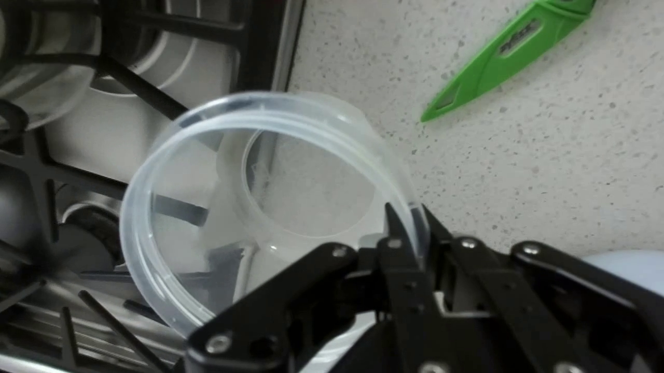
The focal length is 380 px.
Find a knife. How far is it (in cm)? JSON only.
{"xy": [552, 17], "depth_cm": 20.5}
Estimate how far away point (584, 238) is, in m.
0.278
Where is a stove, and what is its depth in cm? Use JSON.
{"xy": [192, 51], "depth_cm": 25.5}
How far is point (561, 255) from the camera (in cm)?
11.9
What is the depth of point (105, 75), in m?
0.230
